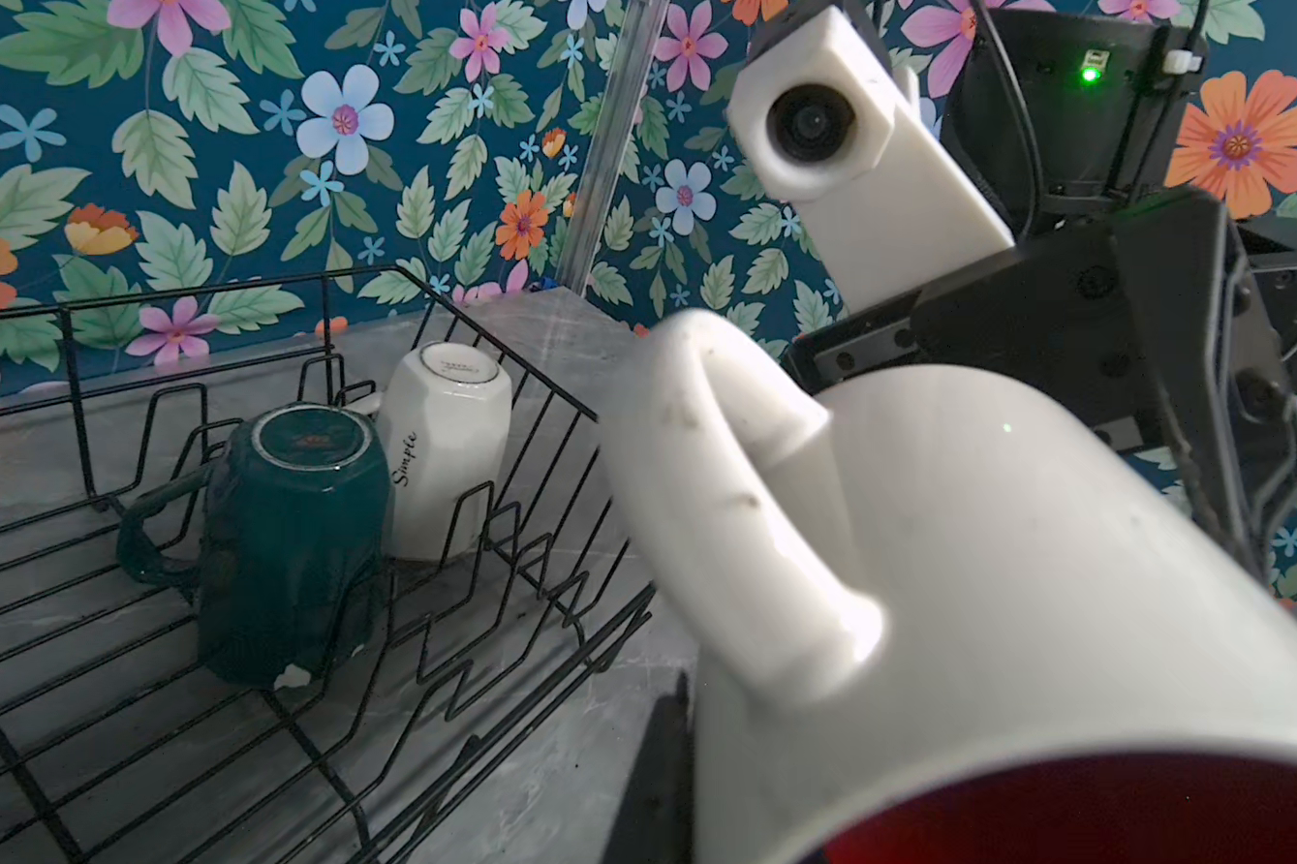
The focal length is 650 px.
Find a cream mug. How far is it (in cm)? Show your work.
Location: (441, 447)
Edge pixels: (420, 347), (469, 552)
Apparent span = sqrt((469 - 420)**2 + (552 - 347)**2) = 211 px
True span ~ 12.8 cm
Depth = focal length * true span / apparent span = 650 * 12.8 / 211 = 39.4 cm
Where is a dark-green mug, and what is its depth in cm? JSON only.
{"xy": [291, 527], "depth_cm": 28.5}
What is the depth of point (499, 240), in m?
0.796
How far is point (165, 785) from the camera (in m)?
0.292
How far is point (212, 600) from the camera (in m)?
0.299
